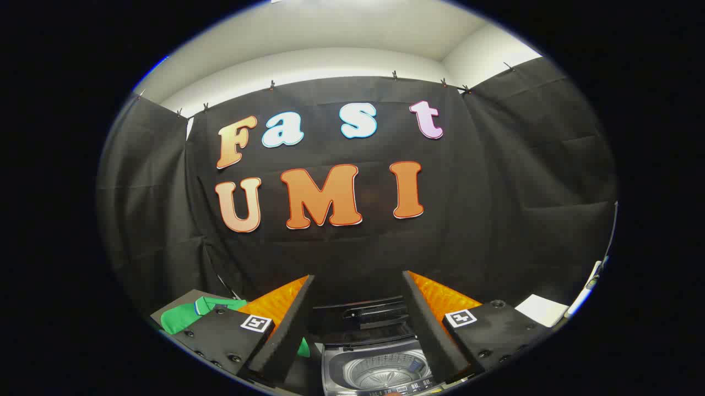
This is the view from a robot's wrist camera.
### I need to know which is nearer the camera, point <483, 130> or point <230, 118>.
Looks like point <230, 118>.

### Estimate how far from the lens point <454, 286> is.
Looks like 88.7 cm.

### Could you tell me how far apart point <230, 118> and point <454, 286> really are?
I get 192.0 cm.

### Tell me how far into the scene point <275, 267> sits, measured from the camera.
It's about 82.3 cm away.

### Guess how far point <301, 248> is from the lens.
Looks like 83.2 cm.

